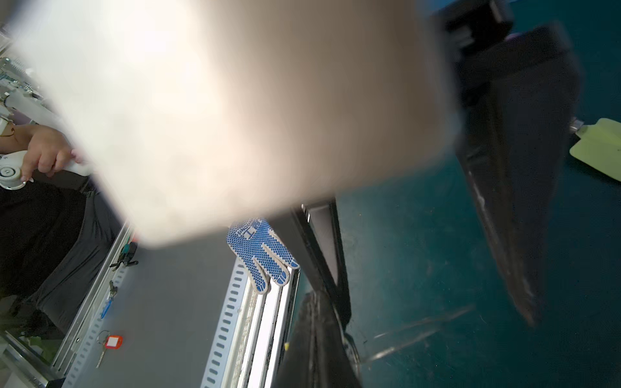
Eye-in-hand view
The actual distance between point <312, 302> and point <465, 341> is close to 28.7 cm.
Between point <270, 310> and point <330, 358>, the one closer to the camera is point <330, 358>.
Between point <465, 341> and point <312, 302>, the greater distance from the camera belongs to point <465, 341>.
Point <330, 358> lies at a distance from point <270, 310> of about 35.1 cm.
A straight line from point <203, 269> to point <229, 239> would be 9.2 cm long.
